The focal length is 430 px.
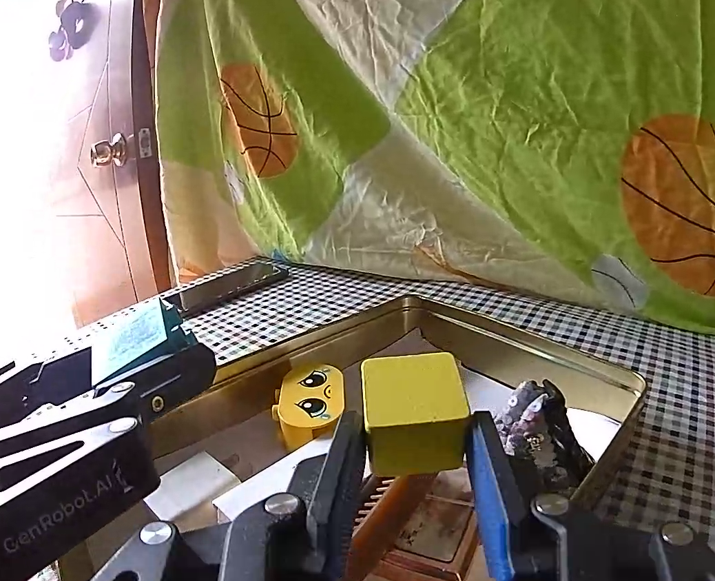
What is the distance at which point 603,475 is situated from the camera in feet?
0.519

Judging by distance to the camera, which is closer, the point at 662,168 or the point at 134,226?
the point at 662,168

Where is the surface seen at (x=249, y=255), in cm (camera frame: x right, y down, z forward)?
(-16.9, -5.5, 64.7)

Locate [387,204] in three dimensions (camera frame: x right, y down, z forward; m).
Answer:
(0.033, -0.098, 0.476)

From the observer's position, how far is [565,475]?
164mm

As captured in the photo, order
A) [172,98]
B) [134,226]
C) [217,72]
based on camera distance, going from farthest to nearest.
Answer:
[134,226] → [172,98] → [217,72]

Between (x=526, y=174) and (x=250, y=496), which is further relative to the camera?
(x=526, y=174)

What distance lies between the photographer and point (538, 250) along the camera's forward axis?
1.310 ft

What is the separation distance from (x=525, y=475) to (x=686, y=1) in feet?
1.293

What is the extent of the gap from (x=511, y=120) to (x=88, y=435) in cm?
38.7

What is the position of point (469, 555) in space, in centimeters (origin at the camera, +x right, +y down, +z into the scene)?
(4.2, 10.7, 14.3)

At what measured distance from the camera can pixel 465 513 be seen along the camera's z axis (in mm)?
164

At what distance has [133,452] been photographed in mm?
85

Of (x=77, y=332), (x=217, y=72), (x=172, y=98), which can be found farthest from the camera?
(x=172, y=98)

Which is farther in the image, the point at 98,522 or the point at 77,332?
the point at 77,332

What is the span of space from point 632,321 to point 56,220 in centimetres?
137.8

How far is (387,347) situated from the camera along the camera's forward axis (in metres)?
0.329

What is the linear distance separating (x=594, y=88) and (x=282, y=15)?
1.273 ft

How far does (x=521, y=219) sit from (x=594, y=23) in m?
0.209

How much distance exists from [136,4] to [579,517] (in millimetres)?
872

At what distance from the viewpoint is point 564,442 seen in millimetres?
161

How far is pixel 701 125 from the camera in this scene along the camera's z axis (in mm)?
246

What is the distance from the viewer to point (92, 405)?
3.92 inches
